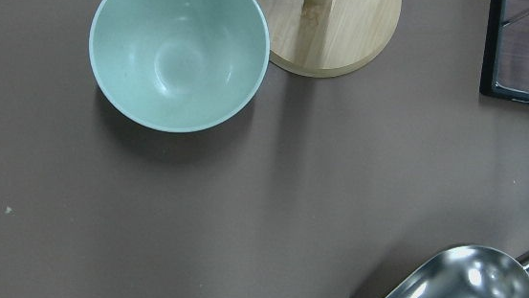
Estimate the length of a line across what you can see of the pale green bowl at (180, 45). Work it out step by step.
True size: about 13.5 cm
Edges: (89, 45), (269, 45)
Apparent size = 269 - 89 = 180 px
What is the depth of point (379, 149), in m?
0.40
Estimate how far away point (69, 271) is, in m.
0.36
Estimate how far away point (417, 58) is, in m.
0.41
